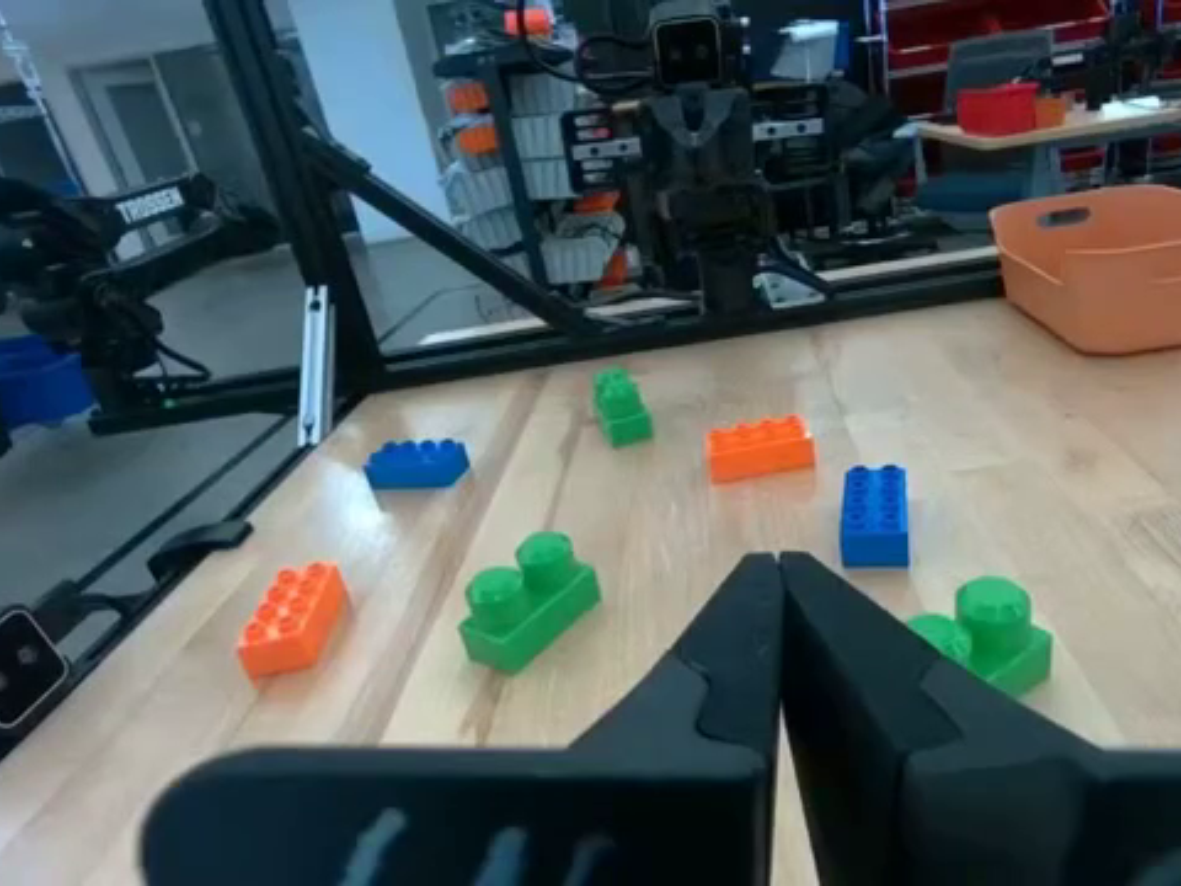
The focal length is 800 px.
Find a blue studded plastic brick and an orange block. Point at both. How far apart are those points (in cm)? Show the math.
Blue studded plastic brick: at (874, 518), depth ≈ 38.3 cm
Orange block: at (766, 446), depth ≈ 47.5 cm
Gap across the image ≈ 5.6 cm
Depth gap = 47.5 - 38.3 = 9.2 cm
Total distance = √(gap across the image² + depth gap²) = √(5.6² + 9.2²) = 10.8 cm
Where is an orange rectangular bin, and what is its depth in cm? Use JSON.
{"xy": [1130, 259], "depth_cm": 51.3}
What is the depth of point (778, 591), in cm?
9.1
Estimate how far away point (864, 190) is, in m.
3.94
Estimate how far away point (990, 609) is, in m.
0.29
